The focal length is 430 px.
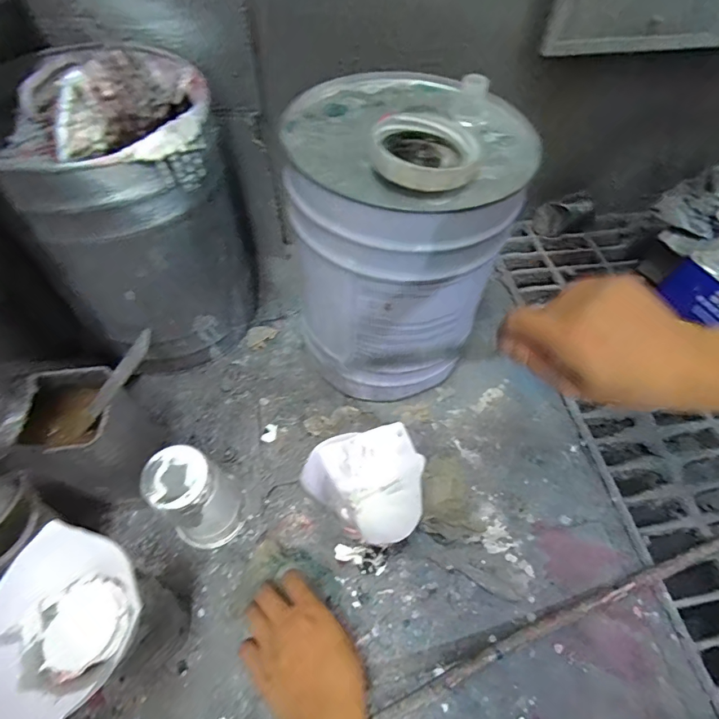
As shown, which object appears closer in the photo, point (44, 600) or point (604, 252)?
point (44, 600)

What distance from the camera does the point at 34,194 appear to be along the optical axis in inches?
15.94

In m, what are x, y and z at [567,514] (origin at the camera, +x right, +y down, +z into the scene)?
(0.274, 0.204, 0.569)

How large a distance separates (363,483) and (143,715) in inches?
12.31

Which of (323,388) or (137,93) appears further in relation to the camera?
(323,388)

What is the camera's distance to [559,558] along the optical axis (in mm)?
537

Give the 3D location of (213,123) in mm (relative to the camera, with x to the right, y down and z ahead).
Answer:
(-161, -260, 476)

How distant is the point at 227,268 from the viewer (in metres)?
0.594

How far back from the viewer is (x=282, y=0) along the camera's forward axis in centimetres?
56.5

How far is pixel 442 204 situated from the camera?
386 millimetres

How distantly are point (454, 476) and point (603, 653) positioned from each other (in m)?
0.243

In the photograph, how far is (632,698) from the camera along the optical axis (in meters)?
0.459

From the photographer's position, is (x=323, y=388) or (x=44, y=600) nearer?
(x=44, y=600)

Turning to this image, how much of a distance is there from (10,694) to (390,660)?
1.118 feet

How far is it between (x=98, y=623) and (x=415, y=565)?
1.091 ft

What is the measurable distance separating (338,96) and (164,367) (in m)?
0.454

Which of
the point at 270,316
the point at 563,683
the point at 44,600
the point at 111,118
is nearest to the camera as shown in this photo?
the point at 44,600

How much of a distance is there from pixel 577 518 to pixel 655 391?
346 mm

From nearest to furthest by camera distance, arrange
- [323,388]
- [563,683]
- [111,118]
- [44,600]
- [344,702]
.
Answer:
[344,702] < [44,600] < [111,118] < [563,683] < [323,388]

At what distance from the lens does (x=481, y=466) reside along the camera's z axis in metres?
0.602

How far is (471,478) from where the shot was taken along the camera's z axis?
591 mm

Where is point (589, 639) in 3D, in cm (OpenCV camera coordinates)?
(25.8, 31.4, 48.6)

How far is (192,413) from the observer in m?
0.617
